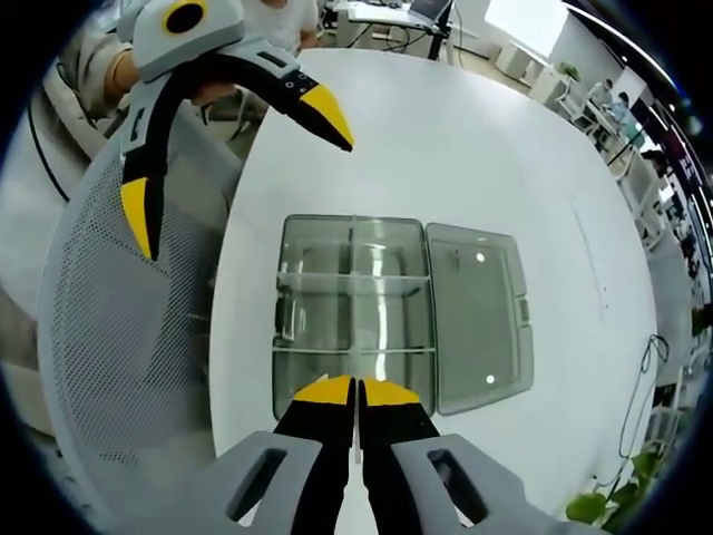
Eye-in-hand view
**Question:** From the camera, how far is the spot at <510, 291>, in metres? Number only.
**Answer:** 0.199

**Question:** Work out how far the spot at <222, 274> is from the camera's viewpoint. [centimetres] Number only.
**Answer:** 20.8

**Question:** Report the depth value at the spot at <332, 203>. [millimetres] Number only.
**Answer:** 243

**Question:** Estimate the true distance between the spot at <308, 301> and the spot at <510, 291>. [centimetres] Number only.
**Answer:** 19.7

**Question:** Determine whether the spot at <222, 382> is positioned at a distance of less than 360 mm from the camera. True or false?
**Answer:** True.

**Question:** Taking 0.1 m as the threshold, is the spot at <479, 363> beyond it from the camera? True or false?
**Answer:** True.

